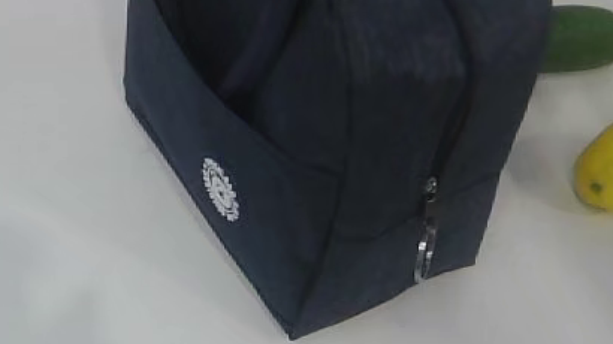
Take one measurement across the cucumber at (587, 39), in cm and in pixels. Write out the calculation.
Physical size ≈ 4.4 cm
Opposite edges: (587, 6), (587, 69)
Size in the image = 69 − 6 = 63 px
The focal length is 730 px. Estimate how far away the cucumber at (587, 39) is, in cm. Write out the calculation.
Depth = focal length × physical size ÷ size in the image = 730 × 4.4 ÷ 63 = 51.0 cm
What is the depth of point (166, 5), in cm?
37.3
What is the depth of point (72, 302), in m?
0.407
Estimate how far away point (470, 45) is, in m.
0.280
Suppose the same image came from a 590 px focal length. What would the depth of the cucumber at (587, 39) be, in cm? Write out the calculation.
Depth = focal length × physical size ÷ size in the image = 590 × 4.4 ÷ 63 = 41.2 cm
